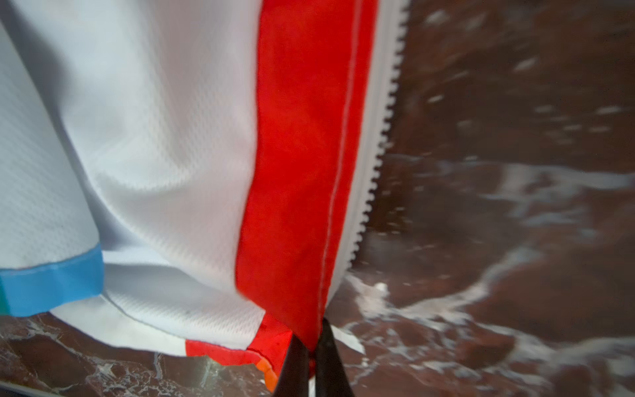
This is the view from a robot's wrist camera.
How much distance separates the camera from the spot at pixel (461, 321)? The spot at pixel (461, 321) sits about 11.2cm away.
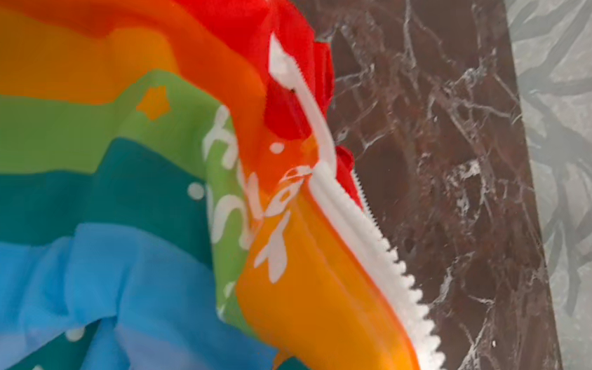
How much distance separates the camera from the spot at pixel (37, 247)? The spot at pixel (37, 247) sits about 22.7cm away.
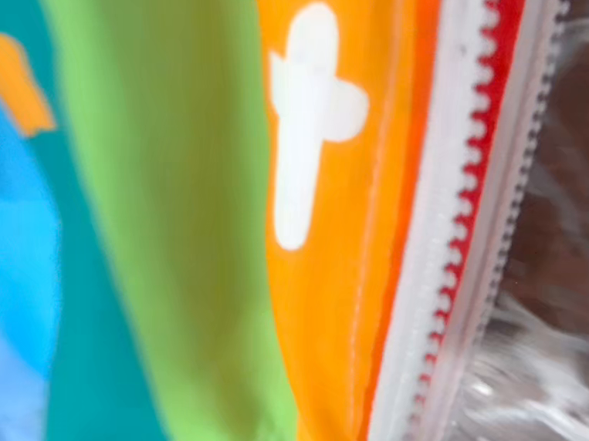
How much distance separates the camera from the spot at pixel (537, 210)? The spot at pixel (537, 210) sits about 10.2cm away.
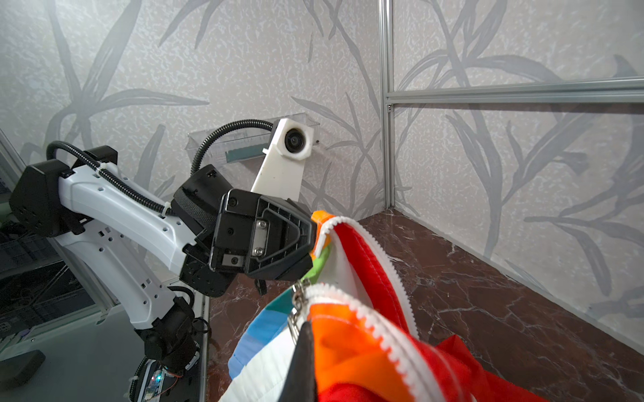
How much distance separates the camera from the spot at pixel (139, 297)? The spot at pixel (139, 297) sits about 38.6cm away.
